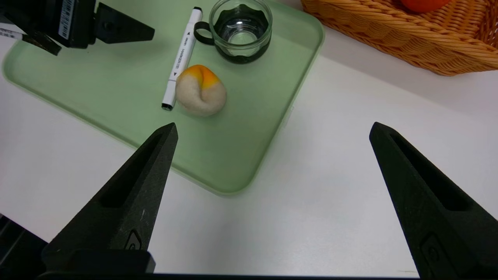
Q: If the green tray near (102, 82) were pushed sideways toward the image's nearest edge, would it go left or right?
A: Left.
Q: With col = 1 - int(2 * x / width), which index would the green tray near (102, 82) get, column 0 or column 1?
A: Column 1.
